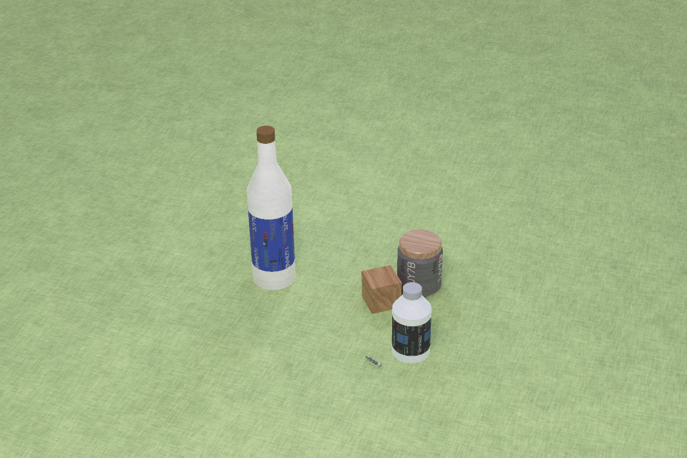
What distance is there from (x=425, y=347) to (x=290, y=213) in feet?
1.079

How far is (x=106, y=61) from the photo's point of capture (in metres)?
2.837

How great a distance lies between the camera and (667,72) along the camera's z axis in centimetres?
274.7

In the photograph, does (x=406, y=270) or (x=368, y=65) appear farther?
(x=368, y=65)

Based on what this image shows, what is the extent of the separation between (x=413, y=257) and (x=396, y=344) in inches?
6.81

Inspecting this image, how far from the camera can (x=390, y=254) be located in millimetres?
2178

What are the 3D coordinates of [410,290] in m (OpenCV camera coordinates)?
(0.105, 0.096, 1.879)

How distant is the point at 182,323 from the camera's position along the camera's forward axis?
2023mm

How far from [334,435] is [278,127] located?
93.8cm

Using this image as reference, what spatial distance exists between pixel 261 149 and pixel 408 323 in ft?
1.231

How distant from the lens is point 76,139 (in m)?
2.537

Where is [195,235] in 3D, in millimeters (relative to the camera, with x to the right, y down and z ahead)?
(-278, 13, 2236)

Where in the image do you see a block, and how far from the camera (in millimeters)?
(380, 288), 2012 millimeters

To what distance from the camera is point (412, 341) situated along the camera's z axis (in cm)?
190.6

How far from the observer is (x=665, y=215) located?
2.268 m

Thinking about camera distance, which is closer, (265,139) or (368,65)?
(265,139)

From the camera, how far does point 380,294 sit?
6.624ft

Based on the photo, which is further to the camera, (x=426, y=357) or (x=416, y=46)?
(x=416, y=46)
